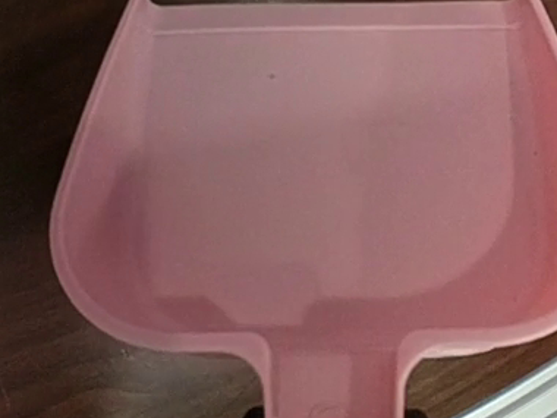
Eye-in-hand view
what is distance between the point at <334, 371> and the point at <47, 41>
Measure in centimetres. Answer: I'd say 15.6 cm.
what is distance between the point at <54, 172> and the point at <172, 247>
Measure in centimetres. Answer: I'd say 7.2 cm.
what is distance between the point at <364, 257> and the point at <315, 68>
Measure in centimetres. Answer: I'd say 6.3 cm.
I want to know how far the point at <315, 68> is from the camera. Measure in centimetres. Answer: I'd say 15.4 cm.
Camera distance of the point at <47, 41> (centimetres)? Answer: Close to 16.6 cm.
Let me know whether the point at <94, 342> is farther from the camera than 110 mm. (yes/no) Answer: yes
